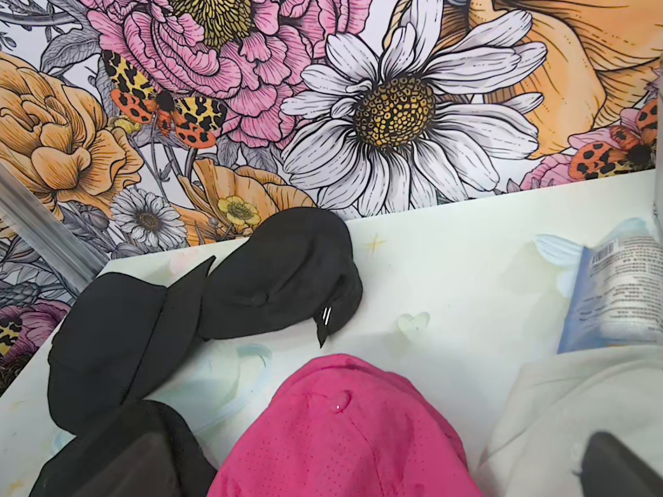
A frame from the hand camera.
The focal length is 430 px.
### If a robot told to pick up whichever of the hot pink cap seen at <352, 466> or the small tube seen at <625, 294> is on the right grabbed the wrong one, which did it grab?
The hot pink cap.

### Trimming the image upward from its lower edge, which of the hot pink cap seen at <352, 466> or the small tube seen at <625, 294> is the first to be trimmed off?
The hot pink cap.

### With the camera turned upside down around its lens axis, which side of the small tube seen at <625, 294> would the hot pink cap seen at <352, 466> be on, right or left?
Right.

